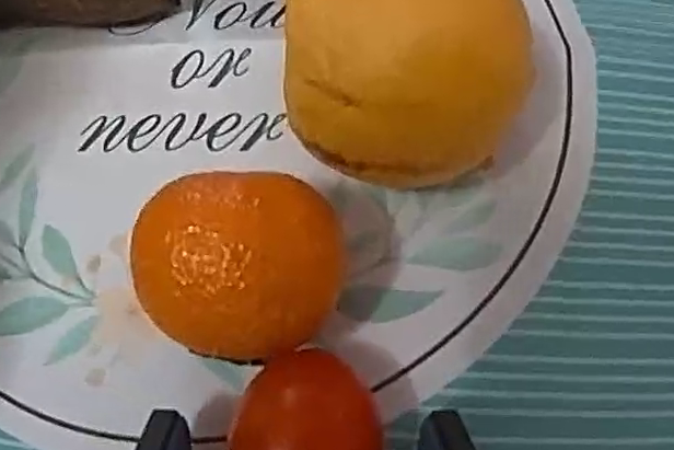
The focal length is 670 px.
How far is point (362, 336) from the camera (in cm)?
13.7
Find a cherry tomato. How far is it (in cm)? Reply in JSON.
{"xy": [306, 431], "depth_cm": 11.0}
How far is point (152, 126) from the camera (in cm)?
16.3
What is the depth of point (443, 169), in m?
0.13
